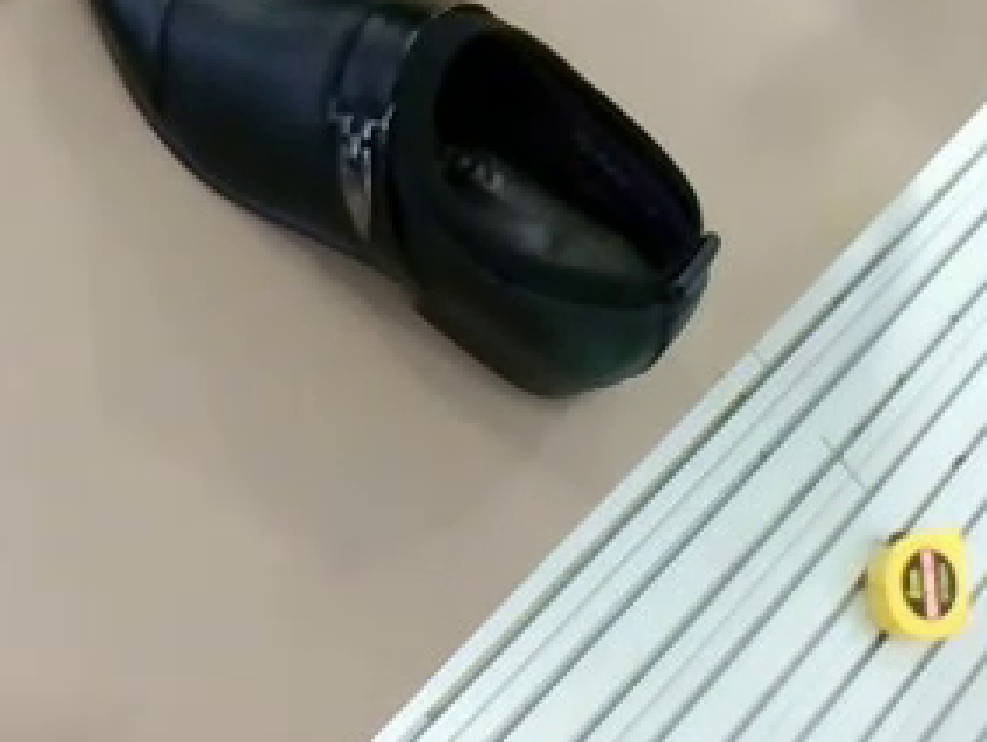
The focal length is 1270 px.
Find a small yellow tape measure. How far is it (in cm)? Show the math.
Position in the image: (915, 582)
Edges: (917, 533), (917, 638)
Span in the image = 638 - 533 = 105 px
Physical span ~ 5.7 cm
Depth = focal length * physical span / span in the image = 1270 * 5.7 / 105 = 68.9 cm
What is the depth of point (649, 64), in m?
0.516
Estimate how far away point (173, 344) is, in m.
0.427
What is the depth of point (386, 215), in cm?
39.5
